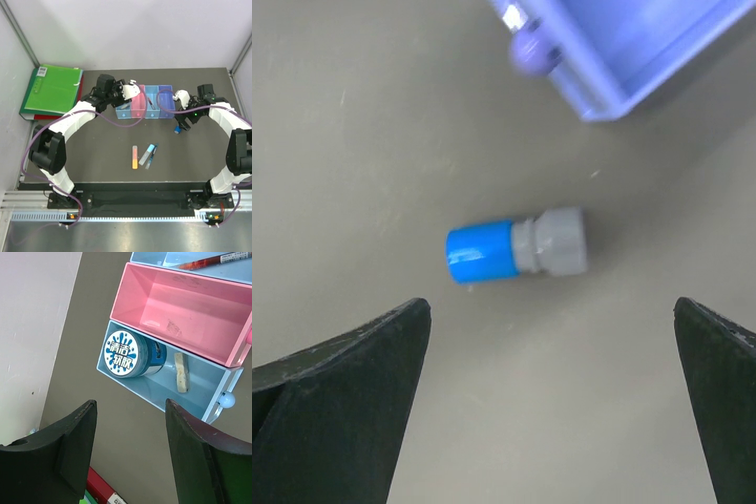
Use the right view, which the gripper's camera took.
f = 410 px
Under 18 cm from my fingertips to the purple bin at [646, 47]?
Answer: Yes
